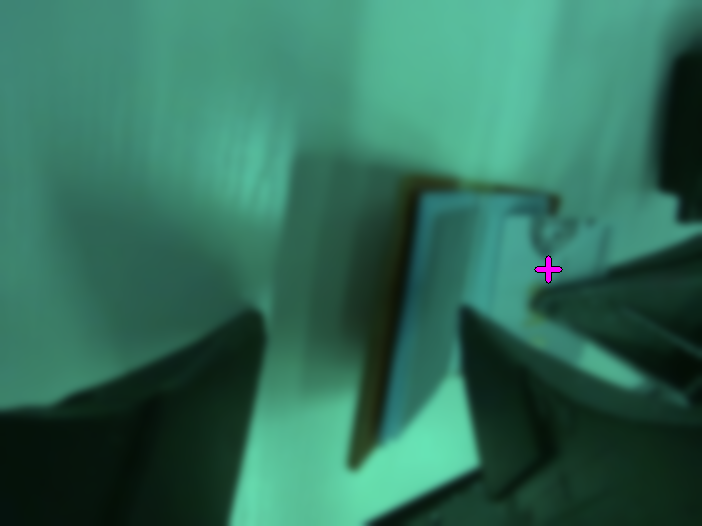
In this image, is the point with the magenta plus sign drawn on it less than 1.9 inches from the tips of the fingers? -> no
